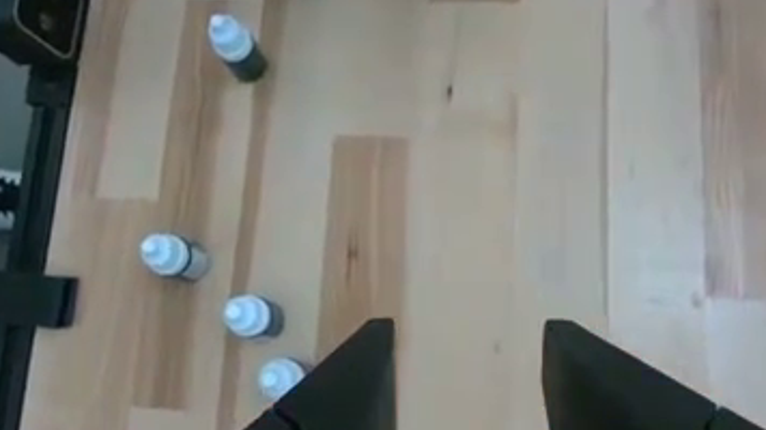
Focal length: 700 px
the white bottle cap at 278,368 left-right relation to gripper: left
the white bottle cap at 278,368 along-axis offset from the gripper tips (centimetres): 16
